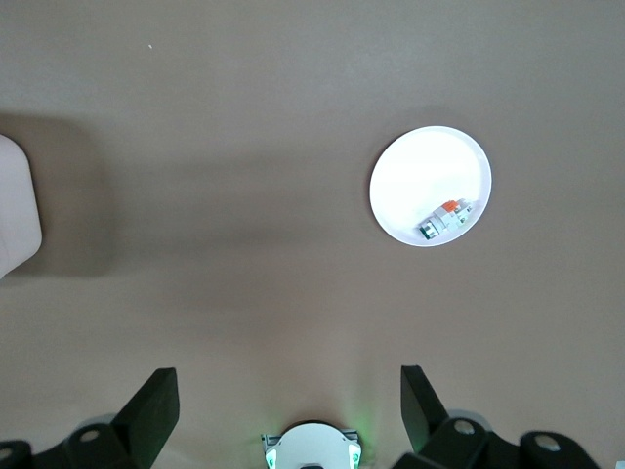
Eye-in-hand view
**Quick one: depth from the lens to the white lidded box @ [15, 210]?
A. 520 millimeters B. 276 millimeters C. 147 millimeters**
A. 520 millimeters

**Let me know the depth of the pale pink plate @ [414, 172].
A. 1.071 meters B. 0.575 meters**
B. 0.575 meters

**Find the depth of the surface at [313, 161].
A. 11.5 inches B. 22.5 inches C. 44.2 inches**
B. 22.5 inches

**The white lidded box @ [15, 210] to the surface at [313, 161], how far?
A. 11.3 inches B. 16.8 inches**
B. 16.8 inches

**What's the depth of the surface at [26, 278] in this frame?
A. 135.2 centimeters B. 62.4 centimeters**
B. 62.4 centimeters

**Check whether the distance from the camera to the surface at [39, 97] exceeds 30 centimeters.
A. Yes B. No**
A. Yes

